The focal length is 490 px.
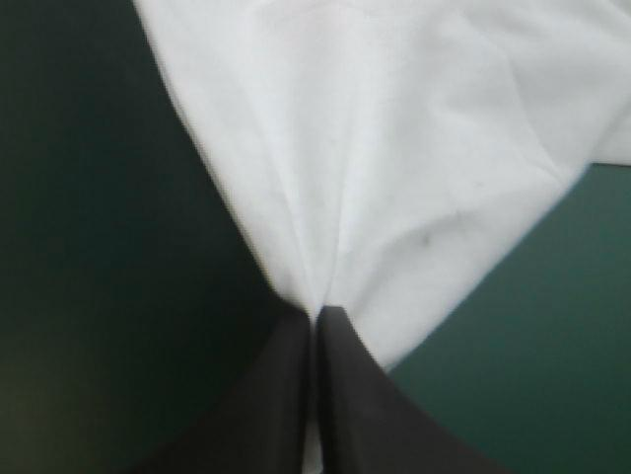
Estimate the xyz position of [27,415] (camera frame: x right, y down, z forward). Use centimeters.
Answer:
(-10.2, 7.3, 17.7)

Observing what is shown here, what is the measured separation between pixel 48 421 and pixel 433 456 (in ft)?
0.545

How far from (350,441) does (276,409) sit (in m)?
0.014

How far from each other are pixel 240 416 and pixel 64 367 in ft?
0.450

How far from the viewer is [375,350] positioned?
182 millimetres

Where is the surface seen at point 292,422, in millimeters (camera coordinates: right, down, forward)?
(-3, 33, 76)

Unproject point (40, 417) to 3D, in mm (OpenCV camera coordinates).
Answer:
(-98, 74, 178)

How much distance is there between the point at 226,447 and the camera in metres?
0.063

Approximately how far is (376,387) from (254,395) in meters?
0.020

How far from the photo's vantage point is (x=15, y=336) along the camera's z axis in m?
0.180

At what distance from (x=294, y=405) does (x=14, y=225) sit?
0.500ft

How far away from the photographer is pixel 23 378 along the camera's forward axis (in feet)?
0.586

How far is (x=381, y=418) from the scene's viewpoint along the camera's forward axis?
72 millimetres

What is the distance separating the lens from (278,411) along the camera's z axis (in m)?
0.074

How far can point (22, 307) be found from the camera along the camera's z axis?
0.181 meters

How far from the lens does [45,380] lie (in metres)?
0.179

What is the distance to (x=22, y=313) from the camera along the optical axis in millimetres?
181
